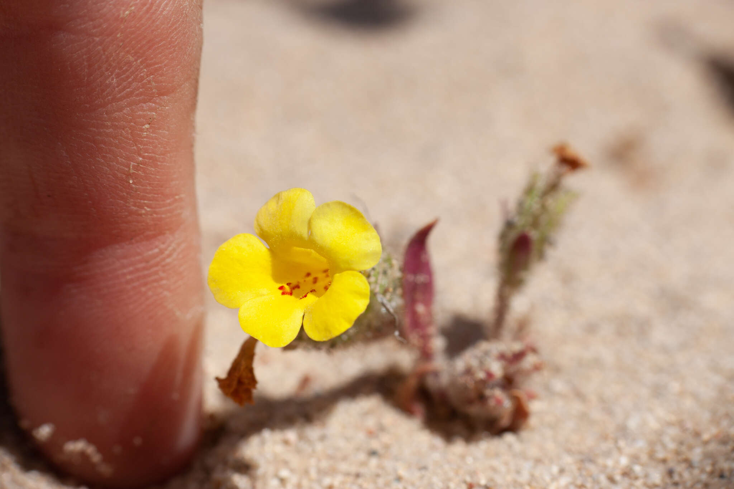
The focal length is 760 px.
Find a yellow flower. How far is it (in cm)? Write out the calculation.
Pixel: (297, 269)
Opposite edges: (222, 304), (375, 231)
Apparent size = sqrt((375 - 222)**2 + (304 - 231)**2) = 170 px
Actual size ~ 1.3 cm
Depth = focal length * actual size / apparent size = 760 * 1.3 / 170 = 5.8 cm
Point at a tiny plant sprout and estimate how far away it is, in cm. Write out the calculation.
Pixel: (387, 297)
Opposite edges: (208, 279), (525, 329)
Apparent size = sqrt((525 - 208)**2 + (329 - 279)**2) = 321 px
Actual size ~ 2.7 cm
Depth = focal length * actual size / apparent size = 760 * 2.7 / 321 = 6.4 cm
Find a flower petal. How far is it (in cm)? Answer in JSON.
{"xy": [273, 318], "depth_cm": 5.6}
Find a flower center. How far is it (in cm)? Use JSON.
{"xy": [308, 284], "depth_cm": 6.0}
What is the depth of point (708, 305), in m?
0.092
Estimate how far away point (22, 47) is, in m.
0.053
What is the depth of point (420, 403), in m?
0.076
